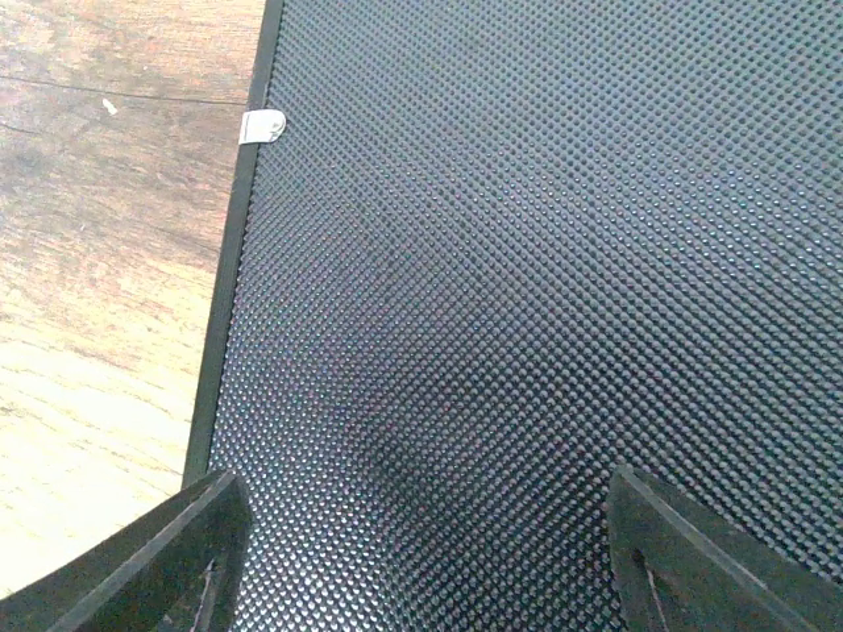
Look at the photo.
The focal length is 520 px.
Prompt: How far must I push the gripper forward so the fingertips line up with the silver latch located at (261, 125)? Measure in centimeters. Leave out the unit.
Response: 9

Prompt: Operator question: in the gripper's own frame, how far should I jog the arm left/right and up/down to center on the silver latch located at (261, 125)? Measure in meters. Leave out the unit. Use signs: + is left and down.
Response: +0.05, -0.06

